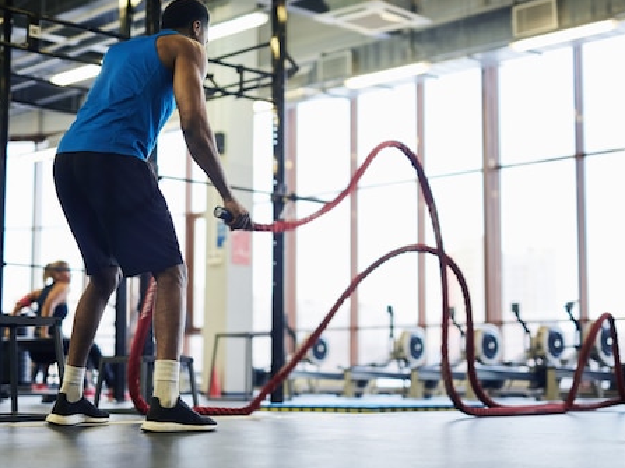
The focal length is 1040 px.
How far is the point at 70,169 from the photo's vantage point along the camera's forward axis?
139 inches

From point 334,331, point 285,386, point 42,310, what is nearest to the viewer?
point 42,310

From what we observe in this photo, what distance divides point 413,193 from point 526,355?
4112 mm

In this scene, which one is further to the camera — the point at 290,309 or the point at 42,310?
the point at 290,309

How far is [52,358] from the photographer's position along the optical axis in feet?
29.1

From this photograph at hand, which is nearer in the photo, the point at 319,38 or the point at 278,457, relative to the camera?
the point at 278,457

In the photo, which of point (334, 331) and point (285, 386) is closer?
point (285, 386)

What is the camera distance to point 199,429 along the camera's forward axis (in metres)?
3.33

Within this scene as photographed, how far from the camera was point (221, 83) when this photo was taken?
11901 mm

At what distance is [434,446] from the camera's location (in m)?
2.88

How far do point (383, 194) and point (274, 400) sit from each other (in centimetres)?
881

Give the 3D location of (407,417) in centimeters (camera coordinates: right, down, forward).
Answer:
(43, 84, 476)

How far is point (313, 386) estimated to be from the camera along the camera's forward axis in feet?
49.6

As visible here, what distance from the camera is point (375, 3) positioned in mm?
11138

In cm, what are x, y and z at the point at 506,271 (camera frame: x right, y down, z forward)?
(258, 50, 1391)

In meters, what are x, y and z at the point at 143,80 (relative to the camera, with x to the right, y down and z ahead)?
(-0.58, -0.53, 3.53)

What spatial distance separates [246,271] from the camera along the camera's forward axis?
39.2 feet

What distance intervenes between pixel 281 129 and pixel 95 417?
3.44 meters

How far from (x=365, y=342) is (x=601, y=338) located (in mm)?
5180

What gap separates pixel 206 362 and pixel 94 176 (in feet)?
29.2

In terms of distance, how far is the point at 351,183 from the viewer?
4958 mm

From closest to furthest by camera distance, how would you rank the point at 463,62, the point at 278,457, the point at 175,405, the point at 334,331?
the point at 278,457 → the point at 175,405 → the point at 463,62 → the point at 334,331

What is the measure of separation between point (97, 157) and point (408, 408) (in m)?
3.73
